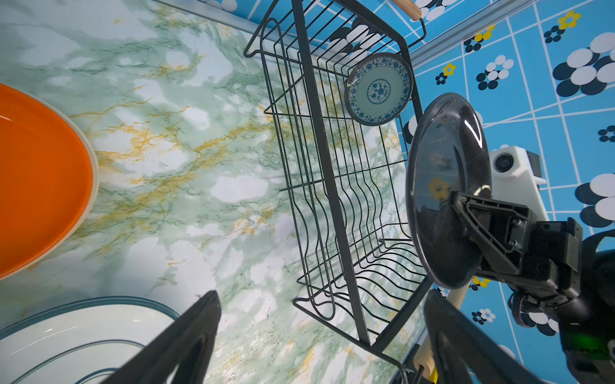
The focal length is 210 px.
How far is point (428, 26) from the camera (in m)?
0.570
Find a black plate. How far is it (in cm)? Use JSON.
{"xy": [449, 167], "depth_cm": 20.6}
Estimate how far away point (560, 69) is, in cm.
48.8
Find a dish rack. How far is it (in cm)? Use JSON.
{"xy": [366, 282], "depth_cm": 49.0}
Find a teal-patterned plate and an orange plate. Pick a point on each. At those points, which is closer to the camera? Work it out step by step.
Teal-patterned plate: pixel (381, 83), depth ≈ 48.7 cm
Orange plate: pixel (62, 168), depth ≈ 19.6 cm
Depths: 19.6 < 48.7
Answer: orange plate
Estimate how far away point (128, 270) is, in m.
0.224
